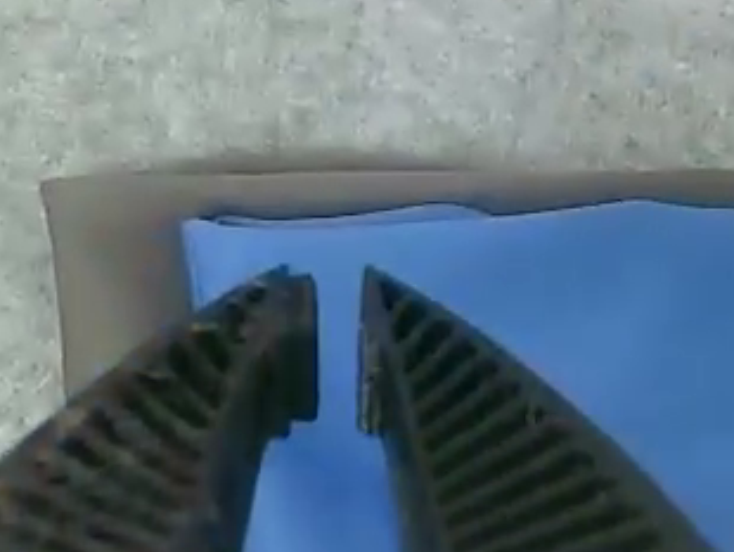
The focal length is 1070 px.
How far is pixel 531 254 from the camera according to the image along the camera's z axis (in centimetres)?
20.7

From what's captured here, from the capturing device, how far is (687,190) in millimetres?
256

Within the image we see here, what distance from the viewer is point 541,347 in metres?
0.206

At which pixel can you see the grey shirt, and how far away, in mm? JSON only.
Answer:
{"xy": [112, 242], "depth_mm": 232}

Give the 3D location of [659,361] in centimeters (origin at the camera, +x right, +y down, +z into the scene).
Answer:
(5.6, 1.6, 20.9)

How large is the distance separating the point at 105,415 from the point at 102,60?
0.148 metres

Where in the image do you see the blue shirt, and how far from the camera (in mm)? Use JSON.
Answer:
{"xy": [654, 408], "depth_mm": 208}

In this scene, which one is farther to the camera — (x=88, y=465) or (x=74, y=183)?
(x=74, y=183)

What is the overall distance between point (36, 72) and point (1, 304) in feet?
0.167

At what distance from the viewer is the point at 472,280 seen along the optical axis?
0.676ft

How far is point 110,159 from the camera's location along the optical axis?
0.238 metres

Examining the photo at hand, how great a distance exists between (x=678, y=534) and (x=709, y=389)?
0.124 meters

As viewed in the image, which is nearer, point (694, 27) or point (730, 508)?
point (730, 508)

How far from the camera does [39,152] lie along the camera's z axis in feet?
0.771

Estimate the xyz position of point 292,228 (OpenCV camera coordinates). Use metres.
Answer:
(-0.015, -0.009, 0.212)

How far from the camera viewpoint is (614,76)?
25.6 cm

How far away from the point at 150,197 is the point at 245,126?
2.7cm

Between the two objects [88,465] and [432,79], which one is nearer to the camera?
[88,465]

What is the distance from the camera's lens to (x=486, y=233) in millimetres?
207
